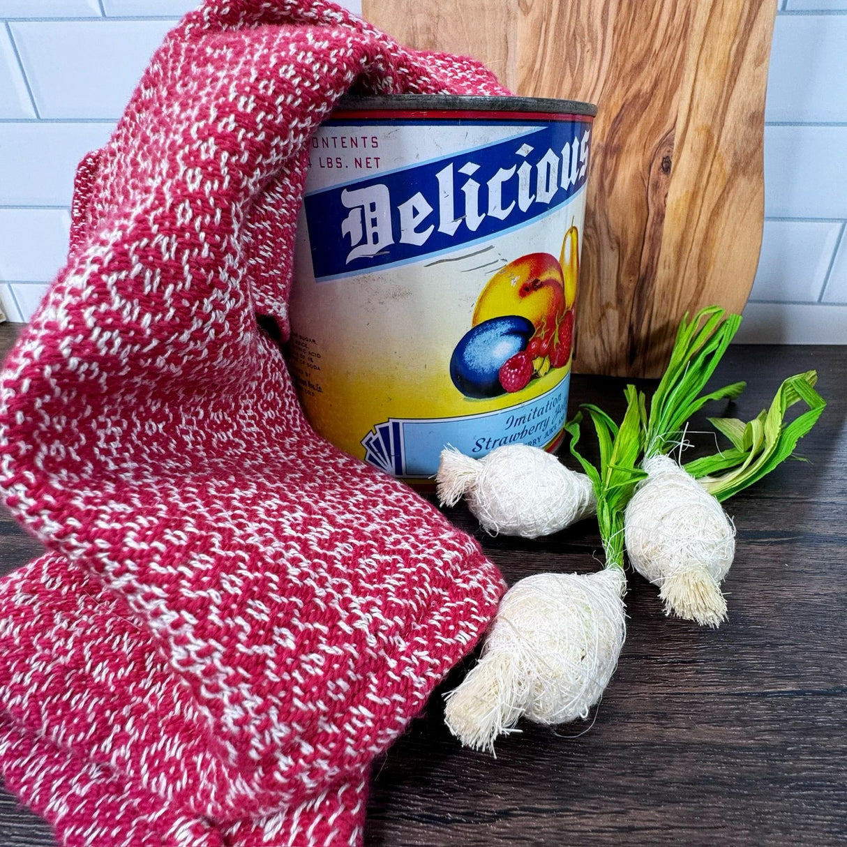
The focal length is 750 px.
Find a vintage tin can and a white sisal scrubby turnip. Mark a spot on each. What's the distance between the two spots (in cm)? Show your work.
Vintage tin can: at (440, 274), depth: about 37.1 cm
White sisal scrubby turnip: at (557, 617), depth: about 30.4 cm
Gap in the image plane: about 15.9 cm
Depth gap = 37.1 - 30.4 = 6.7 cm
Distance = sqrt(gap in the image plane^2 + depth gap^2) = sqrt(15.9^2 + 6.7^2) = 17.3 cm
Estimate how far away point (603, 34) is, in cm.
49.5
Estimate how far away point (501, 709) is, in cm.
28.9
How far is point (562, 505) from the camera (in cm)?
37.8
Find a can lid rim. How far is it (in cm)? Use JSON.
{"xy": [461, 102], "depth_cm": 33.7}
